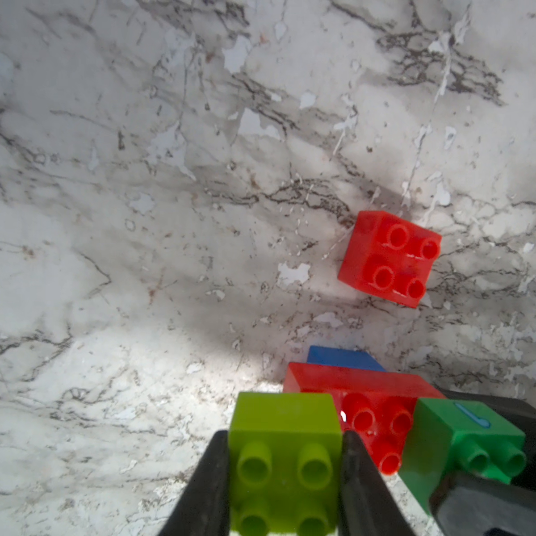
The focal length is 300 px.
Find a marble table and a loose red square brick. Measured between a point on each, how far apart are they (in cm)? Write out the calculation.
Marble table: pixel (79, 186), depth ≈ 11.3 cm
Loose red square brick: pixel (389, 257), depth ≈ 12.4 cm
Offset in the image plane ≈ 12.3 cm
Depth offset = 12.4 - 11.3 = 1.1 cm
Straight-line distance = √(offset in the image plane² + depth offset²) = √(12.3² + 1.1²) = 12.3 cm
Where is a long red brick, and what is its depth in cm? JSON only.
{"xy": [352, 390], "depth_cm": 10.9}
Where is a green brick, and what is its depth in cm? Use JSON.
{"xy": [458, 436], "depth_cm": 9.7}
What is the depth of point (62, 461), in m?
0.130
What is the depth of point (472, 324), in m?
0.166
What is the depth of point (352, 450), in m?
0.080
